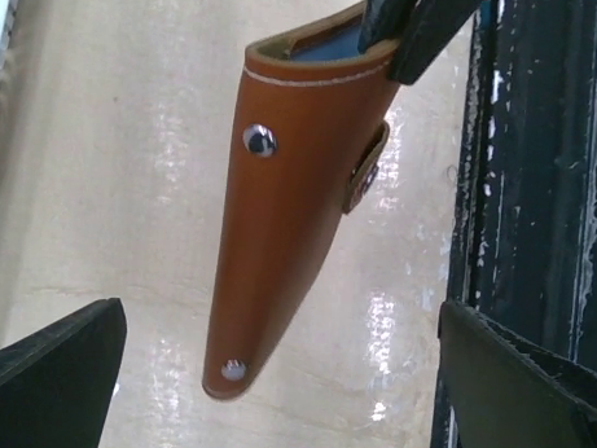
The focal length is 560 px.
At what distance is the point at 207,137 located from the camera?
0.942 feet

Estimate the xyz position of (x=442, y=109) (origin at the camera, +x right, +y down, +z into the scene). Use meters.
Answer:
(0.079, -0.063, 0.305)

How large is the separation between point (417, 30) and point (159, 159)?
0.678ft

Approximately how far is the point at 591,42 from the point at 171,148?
9.49 inches

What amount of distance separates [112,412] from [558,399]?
0.252 metres

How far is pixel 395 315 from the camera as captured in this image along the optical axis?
305 millimetres

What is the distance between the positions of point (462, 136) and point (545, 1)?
9.0 cm

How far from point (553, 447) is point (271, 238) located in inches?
2.53

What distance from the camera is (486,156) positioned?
307 mm

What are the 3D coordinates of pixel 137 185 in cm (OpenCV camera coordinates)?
(-8.1, -1.9, 28.3)

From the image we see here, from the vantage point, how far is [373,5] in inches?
3.97

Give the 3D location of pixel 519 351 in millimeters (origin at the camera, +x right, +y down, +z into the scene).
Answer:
(42, 24, 105)

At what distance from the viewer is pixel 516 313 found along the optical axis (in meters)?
0.311

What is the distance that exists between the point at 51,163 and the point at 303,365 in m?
0.165

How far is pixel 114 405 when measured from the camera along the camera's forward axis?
28.4cm

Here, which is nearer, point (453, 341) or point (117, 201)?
point (453, 341)

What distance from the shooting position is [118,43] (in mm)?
280

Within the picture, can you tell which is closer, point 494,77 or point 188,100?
point 188,100

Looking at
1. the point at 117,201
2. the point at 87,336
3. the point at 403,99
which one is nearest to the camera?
the point at 87,336

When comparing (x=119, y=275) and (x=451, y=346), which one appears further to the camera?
(x=119, y=275)

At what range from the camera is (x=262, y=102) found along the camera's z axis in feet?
0.323

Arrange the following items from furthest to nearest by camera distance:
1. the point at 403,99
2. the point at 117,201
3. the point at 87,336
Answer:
the point at 403,99 → the point at 117,201 → the point at 87,336

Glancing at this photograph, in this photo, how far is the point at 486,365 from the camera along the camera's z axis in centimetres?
10.9
